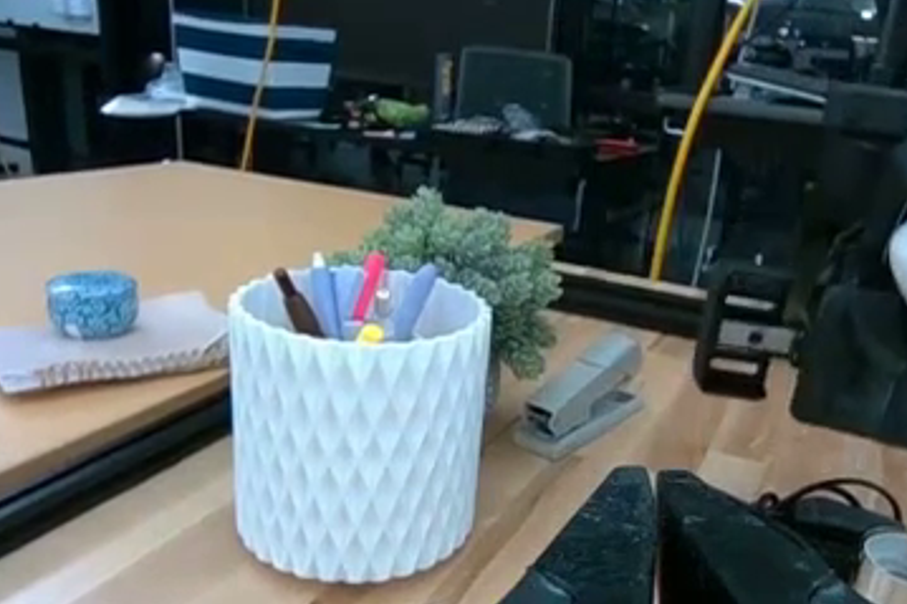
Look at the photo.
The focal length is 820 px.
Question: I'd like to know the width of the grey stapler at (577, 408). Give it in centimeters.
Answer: 5.2

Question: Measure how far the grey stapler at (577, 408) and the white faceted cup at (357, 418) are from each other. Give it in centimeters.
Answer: 21.5

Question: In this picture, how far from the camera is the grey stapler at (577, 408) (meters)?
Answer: 0.530

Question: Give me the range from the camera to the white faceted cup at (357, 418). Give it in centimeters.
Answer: 33.8

